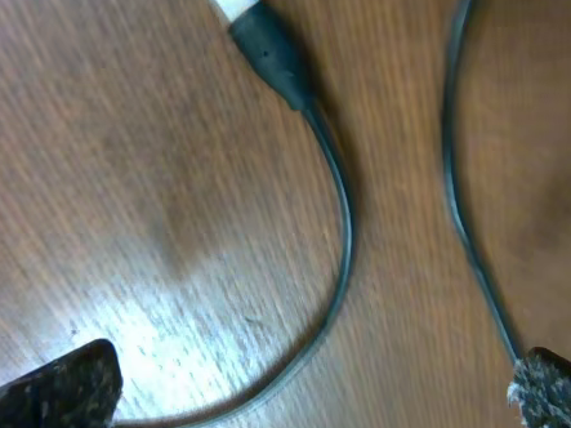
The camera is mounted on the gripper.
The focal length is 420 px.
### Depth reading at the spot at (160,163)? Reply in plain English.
The distance between the lens and the spot at (160,163) is 105mm.

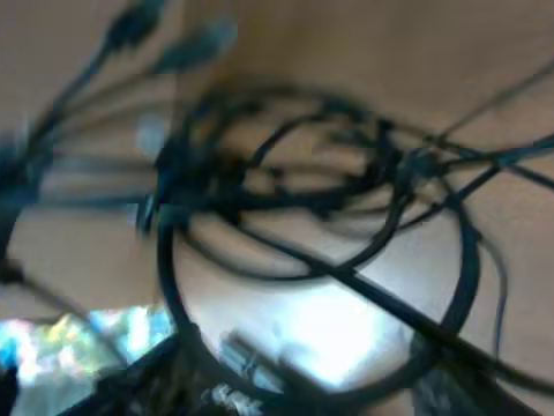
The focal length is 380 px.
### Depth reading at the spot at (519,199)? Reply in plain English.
The distance between the lens and the spot at (519,199) is 260mm.

